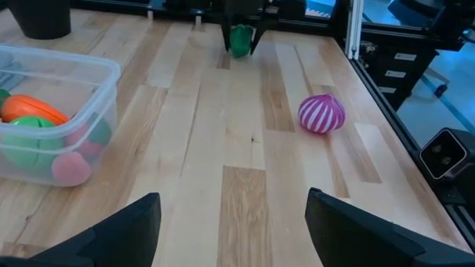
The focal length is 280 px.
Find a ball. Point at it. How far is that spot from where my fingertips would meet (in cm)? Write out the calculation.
Where the fingertips would meet: pixel (231, 204), depth ≈ 11.0 cm
Ball: pixel (321, 111), depth ≈ 33.4 cm
Forward = object depth - fingertip depth = 33.4 - 11.0 = 22.4 cm
Right of the fingertips ≈ 13.0 cm
Down from the fingertips ≈ -7.3 cm
Straight-line distance = sqrt(forward^2 + right^2 + down^2) = sqrt(22.4^2 + 13.0^2 + (-7.3)^2) = 26.9 cm
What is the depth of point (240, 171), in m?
0.300
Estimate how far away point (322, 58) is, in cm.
53.4
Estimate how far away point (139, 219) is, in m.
0.082
